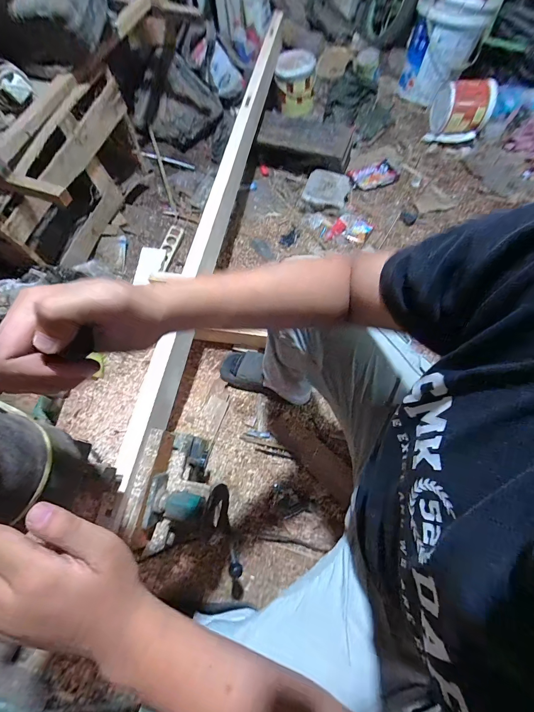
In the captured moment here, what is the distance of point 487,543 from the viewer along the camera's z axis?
17.4 cm

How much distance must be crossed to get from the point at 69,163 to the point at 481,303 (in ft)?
3.828

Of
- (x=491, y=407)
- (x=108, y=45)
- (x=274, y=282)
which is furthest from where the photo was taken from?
(x=108, y=45)

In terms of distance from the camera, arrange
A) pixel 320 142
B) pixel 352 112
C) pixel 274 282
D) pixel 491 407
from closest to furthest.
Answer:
pixel 491 407 → pixel 274 282 → pixel 320 142 → pixel 352 112

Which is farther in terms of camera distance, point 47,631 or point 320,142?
point 320,142

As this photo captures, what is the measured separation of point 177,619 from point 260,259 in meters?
1.062

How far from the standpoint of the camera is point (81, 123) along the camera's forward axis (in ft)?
2.968

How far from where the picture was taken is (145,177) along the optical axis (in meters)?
1.343

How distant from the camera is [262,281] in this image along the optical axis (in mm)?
322

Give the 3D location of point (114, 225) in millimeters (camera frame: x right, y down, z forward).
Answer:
(-577, -494, 1176)

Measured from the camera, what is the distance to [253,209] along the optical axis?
1.329 m

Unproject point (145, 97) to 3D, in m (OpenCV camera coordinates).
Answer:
(-0.523, -1.114, 1.339)

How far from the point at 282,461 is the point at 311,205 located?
3.319 feet

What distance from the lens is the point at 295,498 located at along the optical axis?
859mm

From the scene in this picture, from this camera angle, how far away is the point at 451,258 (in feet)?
0.801

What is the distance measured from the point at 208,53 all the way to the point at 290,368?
148.3 centimetres

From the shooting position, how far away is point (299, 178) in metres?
1.352

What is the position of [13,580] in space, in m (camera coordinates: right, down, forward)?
(-0.172, 0.153, 0.211)

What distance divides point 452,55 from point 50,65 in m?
1.676

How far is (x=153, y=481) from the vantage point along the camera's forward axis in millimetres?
650

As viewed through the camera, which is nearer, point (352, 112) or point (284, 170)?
point (284, 170)

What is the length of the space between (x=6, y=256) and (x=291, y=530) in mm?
1227

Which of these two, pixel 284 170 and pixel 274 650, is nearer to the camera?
pixel 274 650
